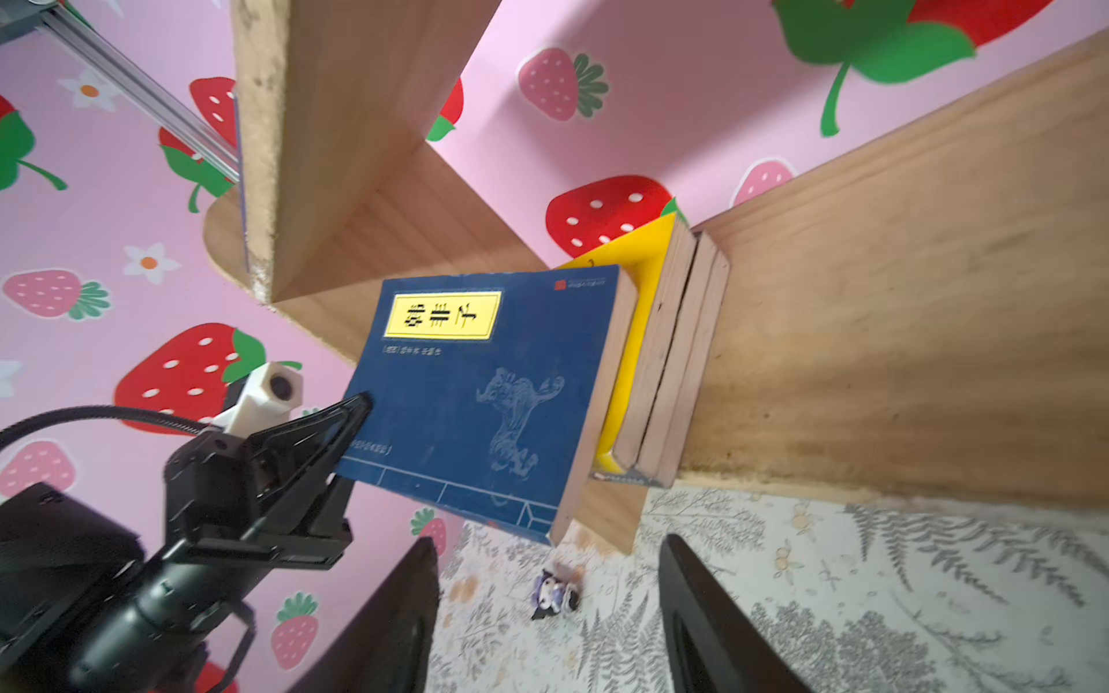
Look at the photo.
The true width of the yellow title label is 3.1 cm.
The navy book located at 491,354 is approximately 12.6 cm in width.
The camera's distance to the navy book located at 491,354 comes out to 21.6 cm.
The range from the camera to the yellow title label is 26.0 cm.
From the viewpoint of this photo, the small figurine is 43.8 cm away.
